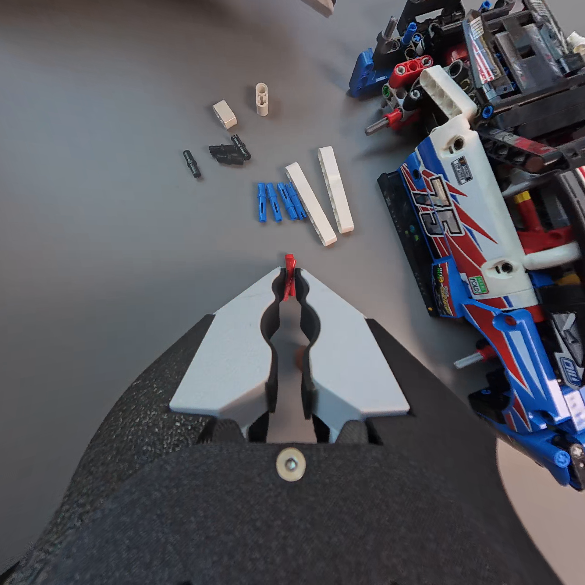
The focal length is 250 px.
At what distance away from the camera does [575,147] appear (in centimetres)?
9.7

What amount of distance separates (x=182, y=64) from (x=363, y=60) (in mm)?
112

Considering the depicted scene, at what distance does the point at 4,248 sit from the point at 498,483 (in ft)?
0.792

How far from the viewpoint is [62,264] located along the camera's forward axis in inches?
5.78

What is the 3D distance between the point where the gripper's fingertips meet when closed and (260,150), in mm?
80

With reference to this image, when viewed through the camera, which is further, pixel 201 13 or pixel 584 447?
pixel 201 13

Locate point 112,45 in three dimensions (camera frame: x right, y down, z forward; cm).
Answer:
(-11.3, -15.5, 15.4)

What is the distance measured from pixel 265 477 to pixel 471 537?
36 millimetres

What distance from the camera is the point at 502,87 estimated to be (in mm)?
115

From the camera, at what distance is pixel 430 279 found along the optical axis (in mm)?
154

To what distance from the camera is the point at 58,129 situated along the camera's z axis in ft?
0.491

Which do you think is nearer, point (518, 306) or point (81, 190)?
point (518, 306)

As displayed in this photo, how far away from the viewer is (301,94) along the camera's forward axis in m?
0.161

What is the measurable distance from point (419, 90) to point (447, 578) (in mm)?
190

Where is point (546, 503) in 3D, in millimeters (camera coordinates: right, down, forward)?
(164, 136, 159)

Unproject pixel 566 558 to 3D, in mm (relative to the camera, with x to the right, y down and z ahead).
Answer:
(176, 171, 158)

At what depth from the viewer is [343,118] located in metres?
0.162

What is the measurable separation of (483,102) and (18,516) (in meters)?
0.329

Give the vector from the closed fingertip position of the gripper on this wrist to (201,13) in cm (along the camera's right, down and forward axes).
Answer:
(-5.9, -16.5, 0.6)

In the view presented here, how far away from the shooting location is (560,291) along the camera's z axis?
10.5 centimetres

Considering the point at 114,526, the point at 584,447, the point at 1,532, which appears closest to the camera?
the point at 114,526

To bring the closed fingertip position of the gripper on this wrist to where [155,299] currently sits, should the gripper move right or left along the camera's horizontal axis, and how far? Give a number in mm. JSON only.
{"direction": "left", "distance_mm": 84}

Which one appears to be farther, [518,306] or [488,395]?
[488,395]

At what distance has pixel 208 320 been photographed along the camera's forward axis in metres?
0.093

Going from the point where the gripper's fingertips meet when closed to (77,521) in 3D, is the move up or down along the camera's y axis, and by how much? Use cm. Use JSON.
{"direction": "down", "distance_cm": 5.6}

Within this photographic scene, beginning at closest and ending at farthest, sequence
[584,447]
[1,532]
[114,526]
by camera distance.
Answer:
[114,526]
[584,447]
[1,532]

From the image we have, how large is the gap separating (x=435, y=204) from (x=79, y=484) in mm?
173
